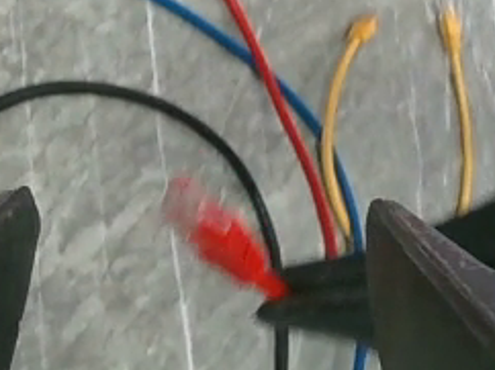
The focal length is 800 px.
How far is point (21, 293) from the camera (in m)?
0.14
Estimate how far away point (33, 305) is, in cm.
33.8
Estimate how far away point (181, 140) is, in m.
0.41
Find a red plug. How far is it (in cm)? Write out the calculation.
Position in the image: (211, 225)
Endpoints: (206, 261), (245, 222)
Span in pixels = √((245 - 206)² + (261 - 222)²) = 55 px
True span ≈ 1.5 cm
Depth = focal length · true span / span in pixels = 800 · 1.5 / 55 = 21.8 cm
